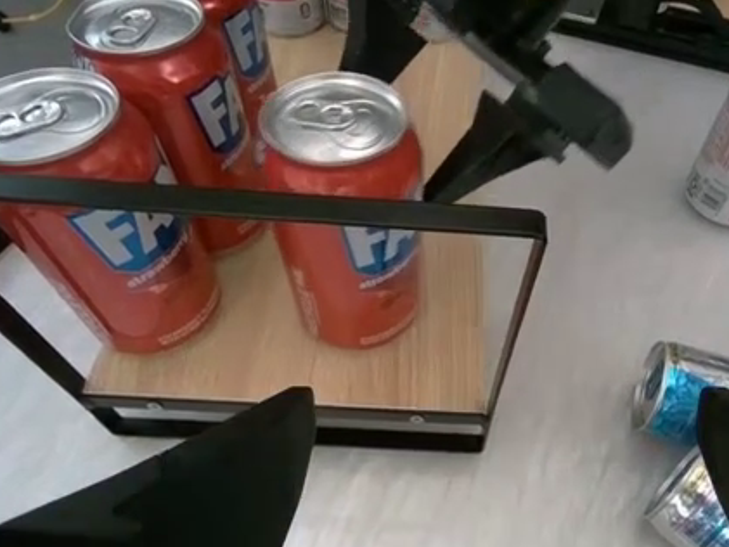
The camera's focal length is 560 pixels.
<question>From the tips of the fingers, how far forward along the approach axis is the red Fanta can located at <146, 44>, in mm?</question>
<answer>151 mm</answer>
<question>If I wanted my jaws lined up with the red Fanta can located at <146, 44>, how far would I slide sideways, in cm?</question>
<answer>left 13.3 cm</answer>
